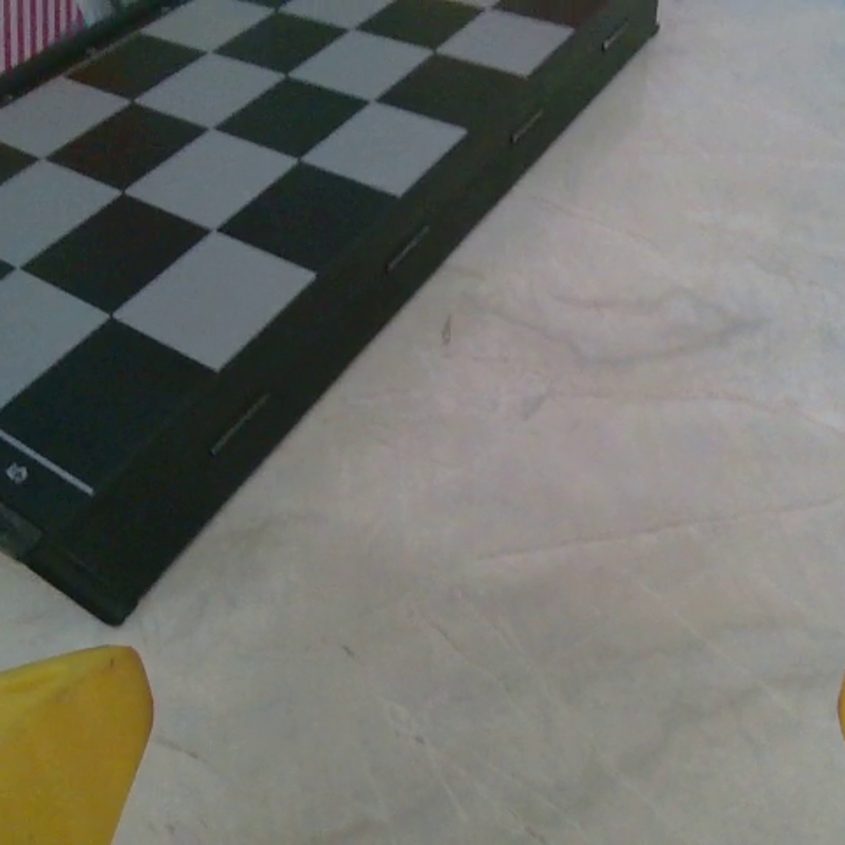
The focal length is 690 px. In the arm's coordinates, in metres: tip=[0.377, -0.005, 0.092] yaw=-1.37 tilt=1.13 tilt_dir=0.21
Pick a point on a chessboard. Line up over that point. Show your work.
Chessboard: pixel (178, 233)
Where the gripper would land: (497, 795)
Gap right in the image ≈ -0.092 m
Gap up in the image ≈ 0.141 m
Image right, in the arm's axes = (cos(yaw), sin(yaw)) = (cos(-1.37), sin(-1.37)) = (0.199, -0.980)
Image up, in the arm's axes = (-sin(yaw), cos(yaw)) = (0.980, 0.199)
Move = gap right × image right + gap up × image up = -0.092 × (0.199, -0.980) + 0.141 × (0.980, 0.199) = (0.120, 0.118) m
New position = tip + move = (0.377, -0.005) + (0.120, 0.118) = (0.497, 0.113) m
Length of the move = √(0.120² + 0.118²) = 0.168 m
Lined up to begin with (within 0.02 m)? 0.168 ≥ 0.02, so no
